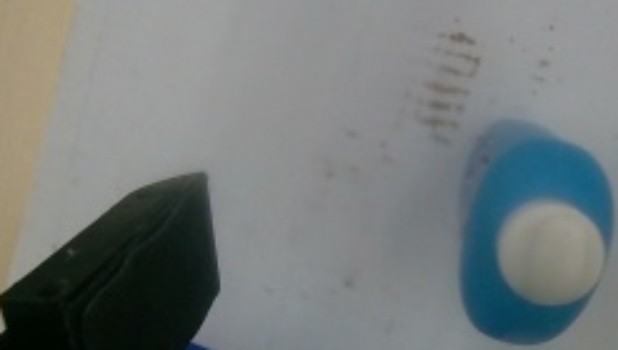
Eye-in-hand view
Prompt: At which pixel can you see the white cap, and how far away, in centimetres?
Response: (x=546, y=251), 16 centimeters

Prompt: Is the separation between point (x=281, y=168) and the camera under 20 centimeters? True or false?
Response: false

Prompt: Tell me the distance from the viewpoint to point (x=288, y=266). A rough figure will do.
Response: Approximately 39 centimeters.

